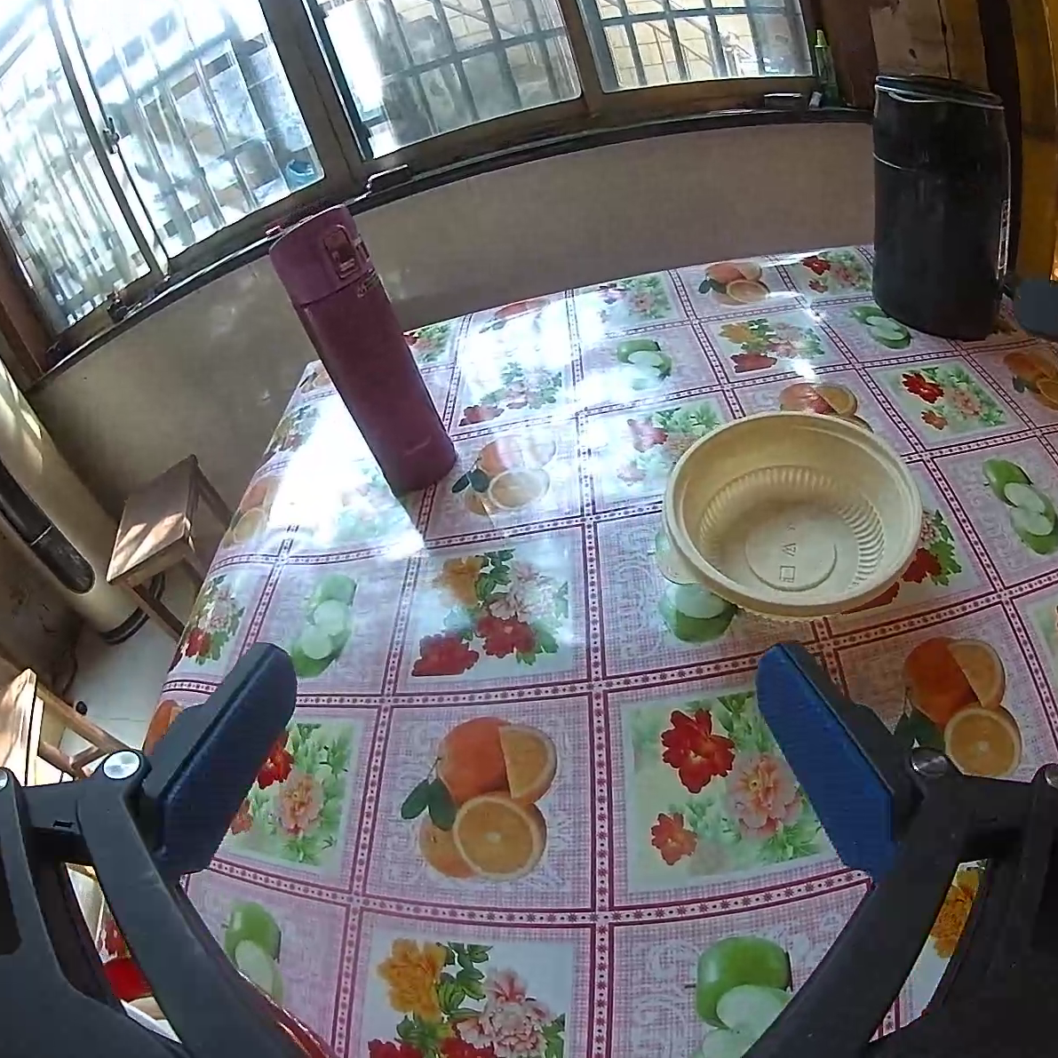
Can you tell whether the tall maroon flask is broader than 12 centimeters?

nope

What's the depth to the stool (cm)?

roughly 110.3 centimeters

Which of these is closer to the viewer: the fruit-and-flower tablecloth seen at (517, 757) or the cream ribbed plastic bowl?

the fruit-and-flower tablecloth

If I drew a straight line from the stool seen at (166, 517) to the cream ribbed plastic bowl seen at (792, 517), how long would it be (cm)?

roughly 128.9 centimeters

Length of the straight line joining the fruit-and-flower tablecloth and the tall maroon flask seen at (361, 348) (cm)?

roughly 27.9 centimeters

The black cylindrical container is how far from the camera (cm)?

roughly 32.9 centimeters

